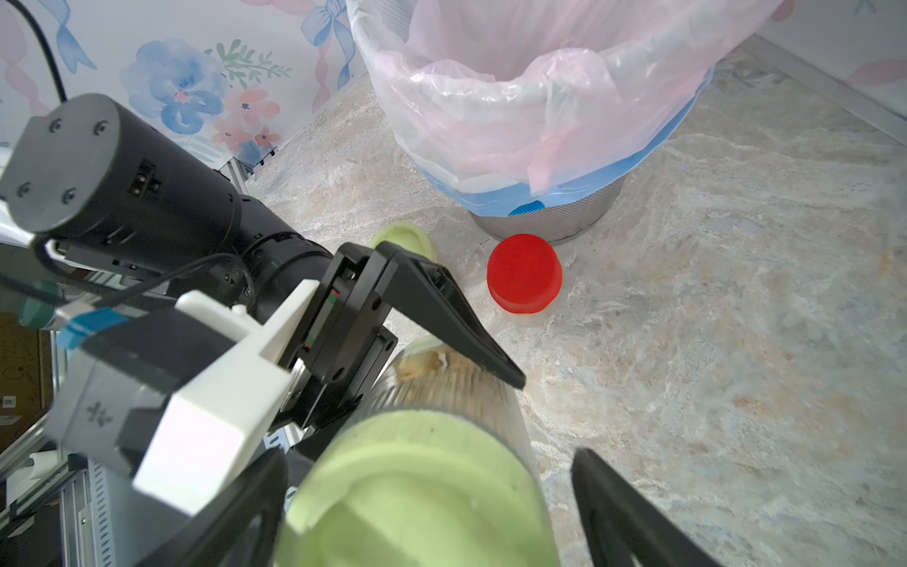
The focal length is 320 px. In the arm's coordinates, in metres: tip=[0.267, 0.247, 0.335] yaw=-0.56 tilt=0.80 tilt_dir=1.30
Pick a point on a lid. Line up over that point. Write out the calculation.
Lid: at (524, 264)
Where the gripper would land: (435, 465)
Gap right in the image ≈ 0.031 m
Gap up in the image ≈ 0.124 m
Image right, in the arm's axes = (cos(yaw), sin(yaw)) = (cos(-0.56), sin(-0.56)) = (0.847, -0.531)
Image up, in the arm's axes = (-sin(yaw), cos(yaw)) = (0.531, 0.847)
Move = gap right × image right + gap up × image up = 0.031 × (0.847, -0.531) + 0.124 × (0.531, 0.847) = (0.092, 0.089) m
Goal = tip + move = (0.267, 0.247) + (0.092, 0.089) = (0.359, 0.336) m
Distance to move = √(0.092² + 0.089²) = 0.128 m
Lined up before moving (within 0.02 m)? 0.128 ≥ 0.02, so no
